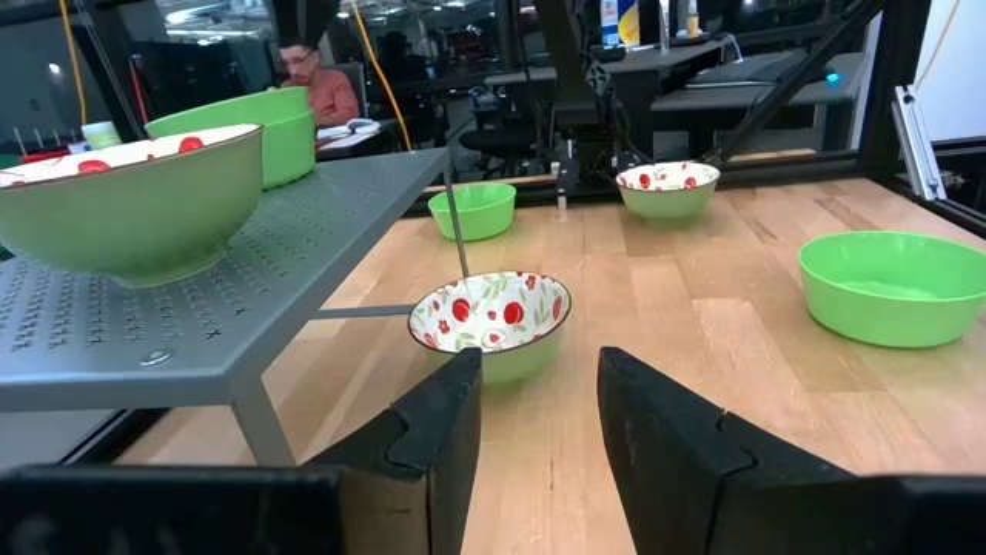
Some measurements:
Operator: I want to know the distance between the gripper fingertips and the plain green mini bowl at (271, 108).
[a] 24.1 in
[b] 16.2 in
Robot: [b] 16.2 in
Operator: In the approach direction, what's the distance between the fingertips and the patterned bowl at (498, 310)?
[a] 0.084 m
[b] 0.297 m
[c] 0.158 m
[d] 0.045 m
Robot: [b] 0.297 m
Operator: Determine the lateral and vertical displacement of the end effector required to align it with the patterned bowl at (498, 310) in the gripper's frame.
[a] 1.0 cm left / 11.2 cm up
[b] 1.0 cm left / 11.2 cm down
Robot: [b] 1.0 cm left / 11.2 cm down
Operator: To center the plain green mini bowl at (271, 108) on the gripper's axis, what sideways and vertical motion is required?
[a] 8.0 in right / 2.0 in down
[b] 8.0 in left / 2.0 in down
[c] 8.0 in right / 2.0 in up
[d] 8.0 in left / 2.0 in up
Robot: [d] 8.0 in left / 2.0 in up
